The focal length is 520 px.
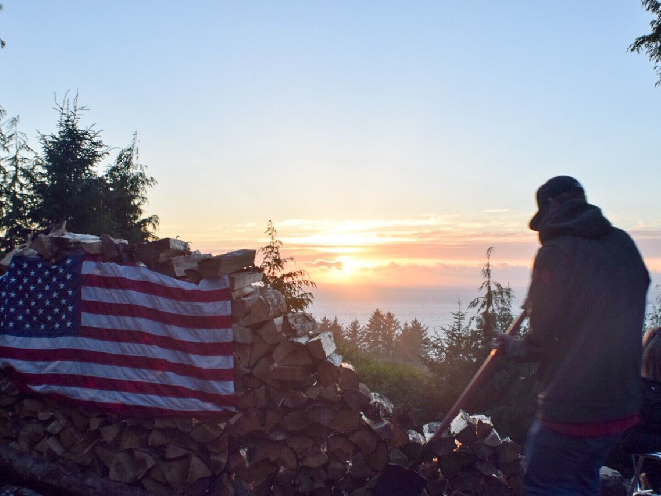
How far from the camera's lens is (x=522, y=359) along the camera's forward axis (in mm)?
2621

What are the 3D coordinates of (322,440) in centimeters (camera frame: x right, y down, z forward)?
(-7, 157, 421)

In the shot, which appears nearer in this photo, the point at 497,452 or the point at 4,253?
the point at 497,452

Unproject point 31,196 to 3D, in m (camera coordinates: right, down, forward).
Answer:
(-7.30, -1.25, 12.65)

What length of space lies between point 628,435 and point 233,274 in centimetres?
310

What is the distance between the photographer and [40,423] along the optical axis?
4.89 meters

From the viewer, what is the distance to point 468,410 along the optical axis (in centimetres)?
743

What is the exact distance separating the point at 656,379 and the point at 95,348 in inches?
177

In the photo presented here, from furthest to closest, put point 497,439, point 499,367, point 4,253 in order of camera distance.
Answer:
point 4,253
point 499,367
point 497,439

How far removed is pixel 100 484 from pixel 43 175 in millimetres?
10214

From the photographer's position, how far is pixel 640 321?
250 cm

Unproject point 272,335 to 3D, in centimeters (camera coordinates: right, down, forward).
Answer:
(-47, 71, 420)

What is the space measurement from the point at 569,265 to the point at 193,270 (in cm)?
310

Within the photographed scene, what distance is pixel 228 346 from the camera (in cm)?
423

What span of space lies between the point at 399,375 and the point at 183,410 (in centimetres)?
501

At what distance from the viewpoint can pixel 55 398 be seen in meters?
4.72

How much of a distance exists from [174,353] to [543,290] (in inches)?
122

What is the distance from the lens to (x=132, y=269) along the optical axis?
454 cm

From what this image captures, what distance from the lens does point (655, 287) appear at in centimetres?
848

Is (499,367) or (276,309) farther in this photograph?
(499,367)

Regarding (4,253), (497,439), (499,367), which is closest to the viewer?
(497,439)

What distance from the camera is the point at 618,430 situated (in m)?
2.46

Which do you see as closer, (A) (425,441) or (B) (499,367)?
(A) (425,441)
